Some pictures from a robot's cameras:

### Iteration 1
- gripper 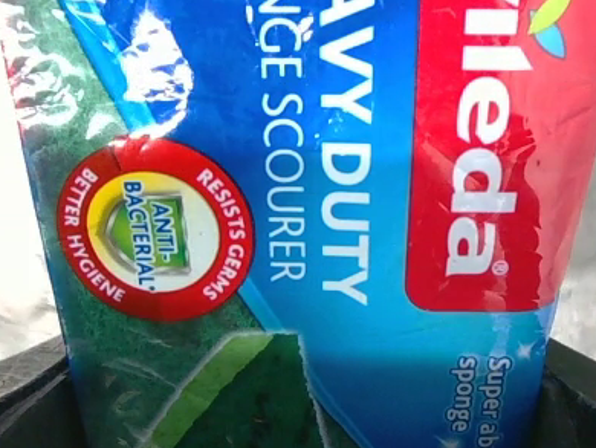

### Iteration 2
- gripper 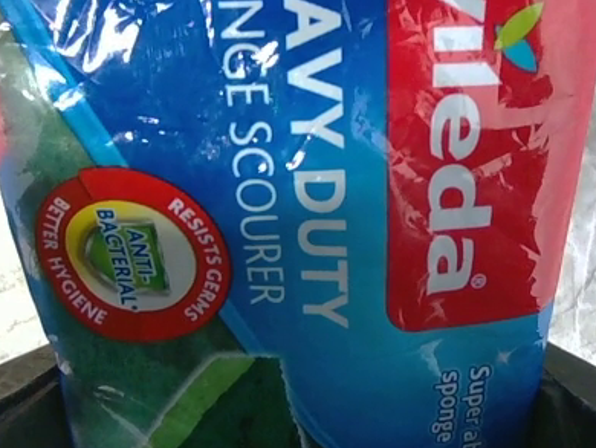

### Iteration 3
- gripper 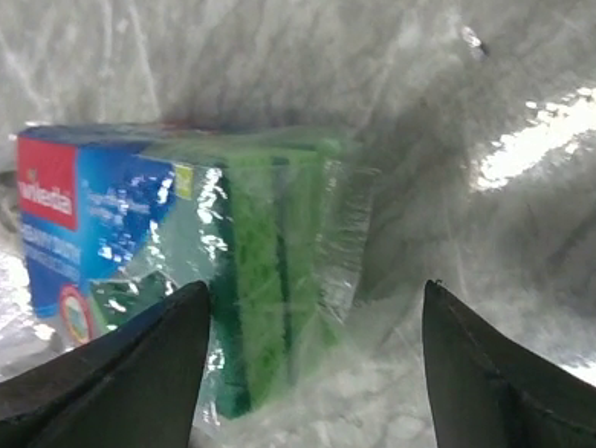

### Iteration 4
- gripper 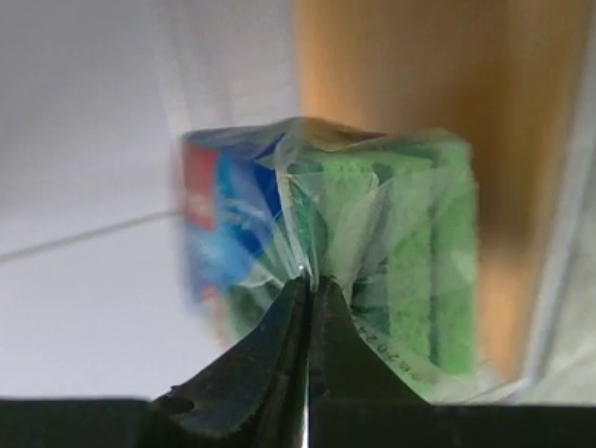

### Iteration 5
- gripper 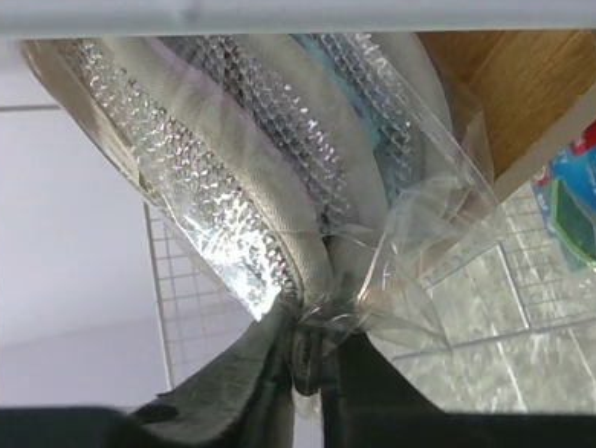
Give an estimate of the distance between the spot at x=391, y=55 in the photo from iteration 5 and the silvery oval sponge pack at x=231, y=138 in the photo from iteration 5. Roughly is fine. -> 3 centimetres
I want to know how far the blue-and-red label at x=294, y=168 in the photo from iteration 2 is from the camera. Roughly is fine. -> 7 centimetres
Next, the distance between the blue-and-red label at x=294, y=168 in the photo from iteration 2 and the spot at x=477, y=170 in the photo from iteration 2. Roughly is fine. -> 2 centimetres
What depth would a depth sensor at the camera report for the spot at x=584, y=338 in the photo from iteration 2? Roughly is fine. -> 19 centimetres
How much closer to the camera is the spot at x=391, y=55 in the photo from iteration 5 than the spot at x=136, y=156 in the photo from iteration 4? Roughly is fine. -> 23 centimetres
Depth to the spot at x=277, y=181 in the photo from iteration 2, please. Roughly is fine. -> 7 centimetres
